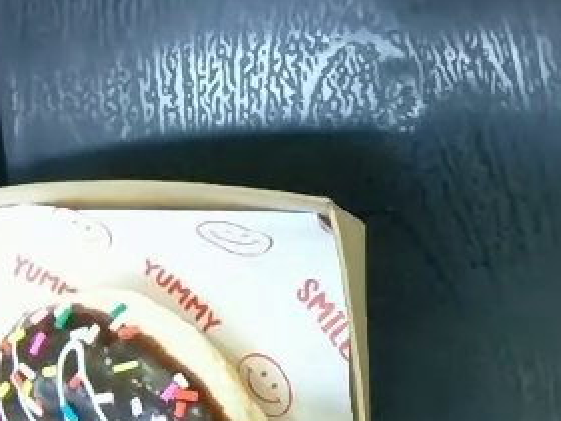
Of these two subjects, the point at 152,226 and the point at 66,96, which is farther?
the point at 66,96

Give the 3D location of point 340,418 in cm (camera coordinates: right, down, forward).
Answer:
(1.4, 4.9, 16.7)

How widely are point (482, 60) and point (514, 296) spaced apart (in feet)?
0.227

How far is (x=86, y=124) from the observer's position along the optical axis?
0.214 meters

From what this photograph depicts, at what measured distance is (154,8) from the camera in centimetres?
20.3

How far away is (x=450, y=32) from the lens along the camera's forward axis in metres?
0.190

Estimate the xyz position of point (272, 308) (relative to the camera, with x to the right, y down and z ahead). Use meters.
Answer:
(-0.002, 0.022, 0.163)

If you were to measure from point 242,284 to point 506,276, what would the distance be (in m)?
0.084

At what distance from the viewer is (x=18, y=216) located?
0.584 feet

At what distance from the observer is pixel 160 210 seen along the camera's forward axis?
16.7 centimetres

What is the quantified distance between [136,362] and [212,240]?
0.120ft

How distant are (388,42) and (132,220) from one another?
84 millimetres

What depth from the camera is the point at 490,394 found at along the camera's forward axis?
213mm

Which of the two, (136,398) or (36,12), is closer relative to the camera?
(136,398)

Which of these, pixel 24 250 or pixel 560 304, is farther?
pixel 560 304

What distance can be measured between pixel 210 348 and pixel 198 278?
0.017 m

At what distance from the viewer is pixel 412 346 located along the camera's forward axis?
0.213 meters

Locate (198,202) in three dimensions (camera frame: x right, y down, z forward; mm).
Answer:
(-19, -2, 165)

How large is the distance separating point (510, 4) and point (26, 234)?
0.141m

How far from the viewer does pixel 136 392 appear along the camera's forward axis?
0.172 m

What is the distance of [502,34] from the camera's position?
0.188 metres
